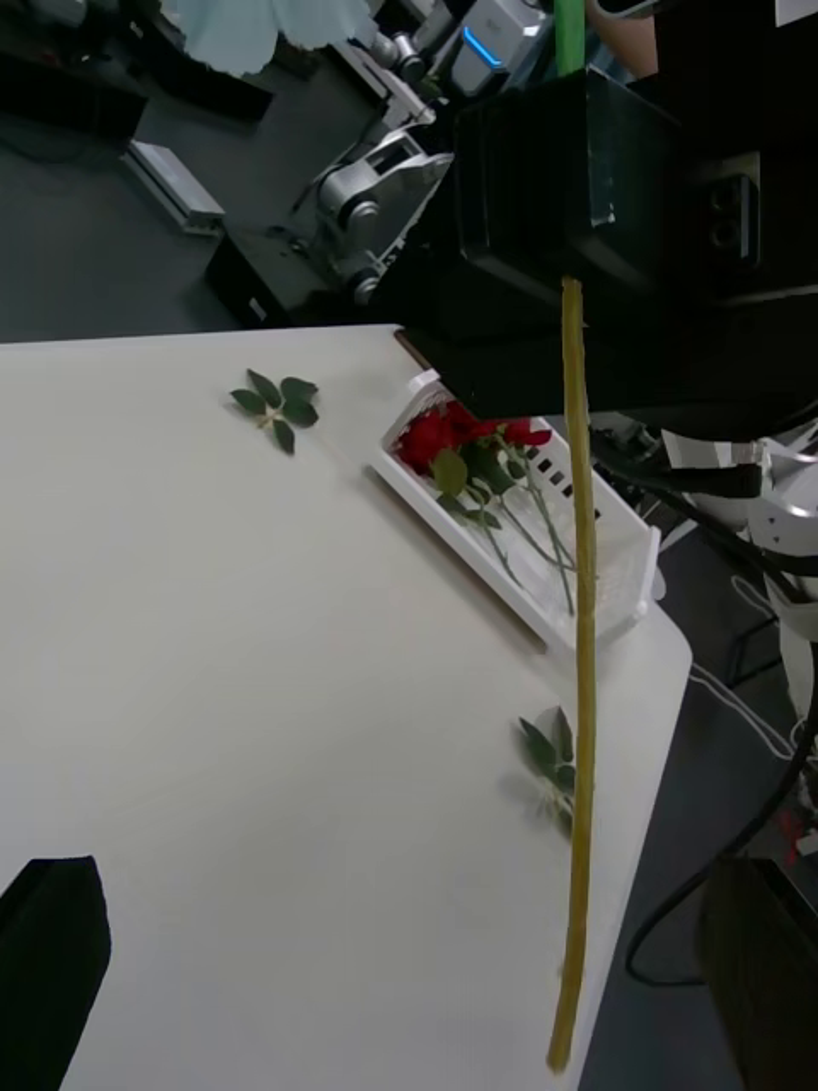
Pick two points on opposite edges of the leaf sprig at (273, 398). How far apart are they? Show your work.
Actual span ≈ 8.6 cm
Endpoints: (247, 379), (310, 426)
Span in the image = √((310 − 247)² + (426 − 379)²) = 79 px
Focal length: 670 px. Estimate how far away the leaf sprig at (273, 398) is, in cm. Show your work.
Distance from the camera = focal length × actual span ÷ span in the image = 670 × 8.6 ÷ 79 = 72.9 cm
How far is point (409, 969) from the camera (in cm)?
44.6
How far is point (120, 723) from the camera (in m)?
0.426
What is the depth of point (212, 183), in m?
2.823
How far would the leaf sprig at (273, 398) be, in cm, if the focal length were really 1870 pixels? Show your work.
Distance from the camera = focal length × actual span ÷ span in the image = 1870 × 8.6 ÷ 79 = 203.6 cm
